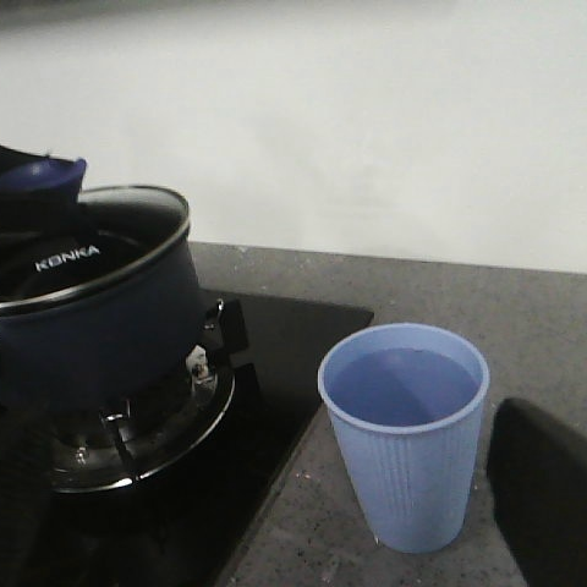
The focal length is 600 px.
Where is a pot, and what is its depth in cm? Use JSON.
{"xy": [70, 321], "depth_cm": 34.0}
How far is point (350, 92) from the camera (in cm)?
54.9
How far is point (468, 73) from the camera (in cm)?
50.0
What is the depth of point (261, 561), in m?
0.340
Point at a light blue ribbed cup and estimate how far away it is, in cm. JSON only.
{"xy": [410, 471], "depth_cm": 27.9}
